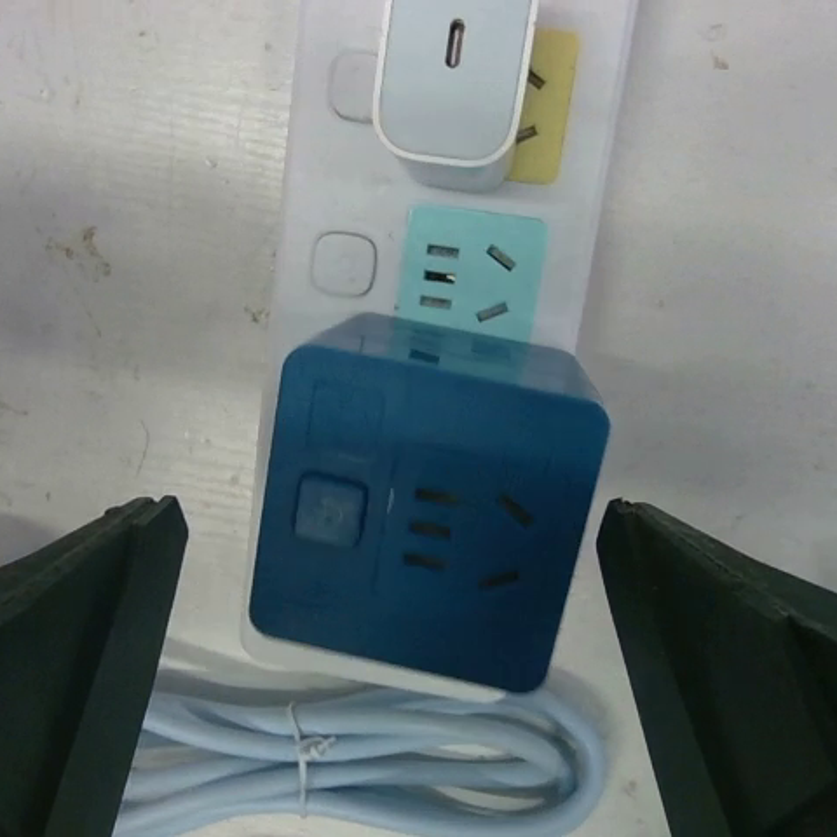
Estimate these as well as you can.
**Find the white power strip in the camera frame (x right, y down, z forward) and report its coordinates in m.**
(-0.015, -0.061, 0.191)

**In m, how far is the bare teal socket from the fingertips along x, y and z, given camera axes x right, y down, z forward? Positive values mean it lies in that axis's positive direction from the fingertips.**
(0.020, -0.052, 0.036)

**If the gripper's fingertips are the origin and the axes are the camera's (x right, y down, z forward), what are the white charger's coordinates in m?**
(0.012, -0.079, -0.013)

